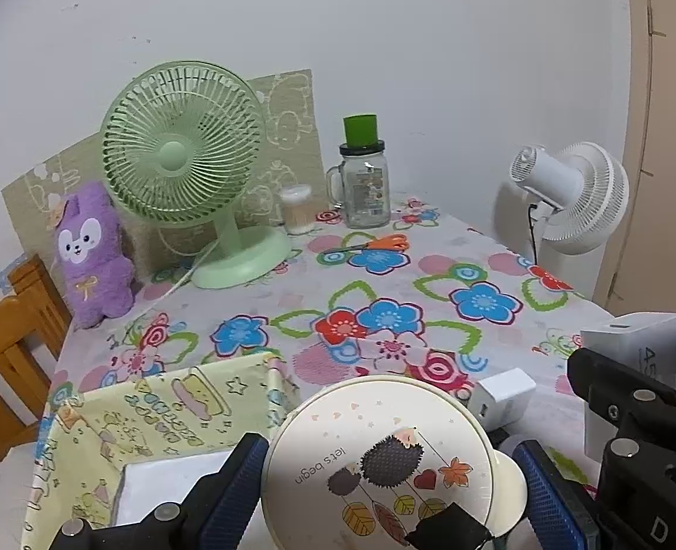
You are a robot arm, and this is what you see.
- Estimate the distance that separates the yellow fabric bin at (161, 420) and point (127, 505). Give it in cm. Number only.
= 8.9
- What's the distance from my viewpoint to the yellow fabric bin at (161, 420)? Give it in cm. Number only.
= 23.9
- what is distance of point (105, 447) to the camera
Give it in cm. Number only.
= 23.9
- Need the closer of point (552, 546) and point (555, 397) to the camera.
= point (552, 546)
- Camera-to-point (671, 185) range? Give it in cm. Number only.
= 76.4
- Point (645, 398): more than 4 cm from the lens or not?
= Yes
